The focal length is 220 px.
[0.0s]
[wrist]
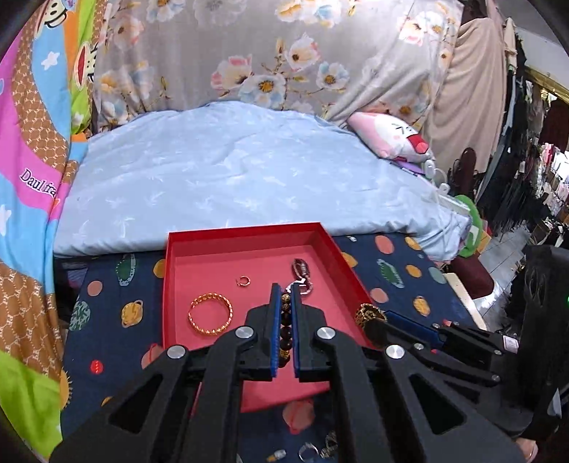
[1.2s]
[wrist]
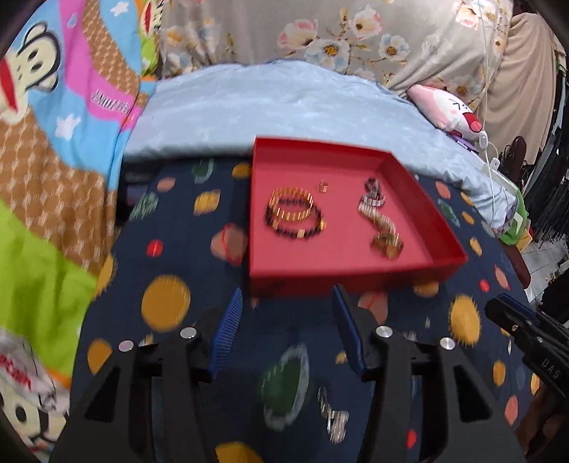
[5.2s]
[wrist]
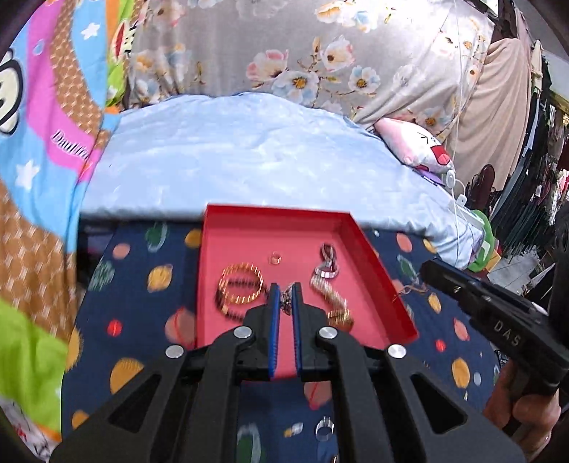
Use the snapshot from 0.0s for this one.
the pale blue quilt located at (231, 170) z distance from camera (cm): 49.1
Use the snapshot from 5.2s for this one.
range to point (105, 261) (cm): 24.7
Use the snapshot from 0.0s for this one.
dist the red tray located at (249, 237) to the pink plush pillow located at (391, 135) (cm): 85.5
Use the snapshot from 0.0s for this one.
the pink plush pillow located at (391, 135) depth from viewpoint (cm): 84.9
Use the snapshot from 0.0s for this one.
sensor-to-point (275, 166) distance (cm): 55.5
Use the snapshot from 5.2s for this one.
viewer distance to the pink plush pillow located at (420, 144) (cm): 82.8
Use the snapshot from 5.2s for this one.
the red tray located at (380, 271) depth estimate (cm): 29.3
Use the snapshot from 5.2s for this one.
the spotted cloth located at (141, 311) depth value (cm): 21.5
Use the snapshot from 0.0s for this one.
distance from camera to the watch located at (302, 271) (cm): 32.4
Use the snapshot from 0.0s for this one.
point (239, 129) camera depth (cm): 76.0
